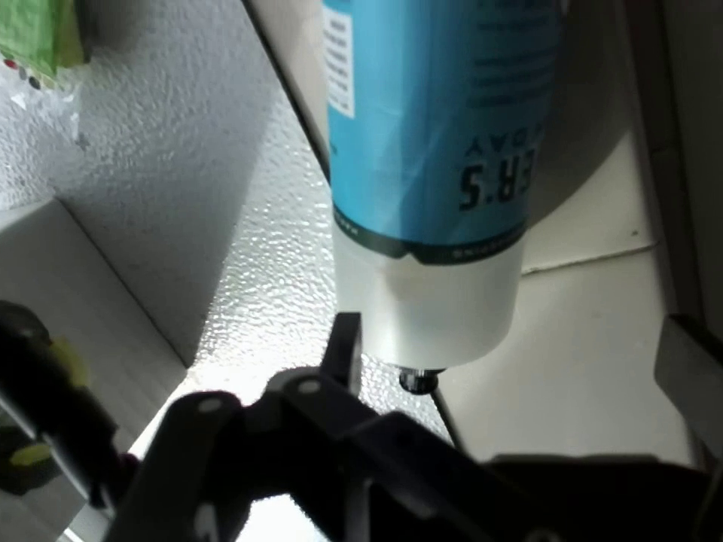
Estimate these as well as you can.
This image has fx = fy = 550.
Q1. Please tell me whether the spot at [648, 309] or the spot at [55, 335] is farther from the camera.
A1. the spot at [55, 335]

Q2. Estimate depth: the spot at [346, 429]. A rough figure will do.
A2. 10 cm

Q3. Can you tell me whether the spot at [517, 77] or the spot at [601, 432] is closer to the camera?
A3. the spot at [517, 77]

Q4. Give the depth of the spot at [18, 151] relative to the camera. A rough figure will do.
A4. 25 cm

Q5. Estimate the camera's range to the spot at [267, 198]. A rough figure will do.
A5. 22 cm

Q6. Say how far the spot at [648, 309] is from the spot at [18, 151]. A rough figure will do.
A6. 27 cm

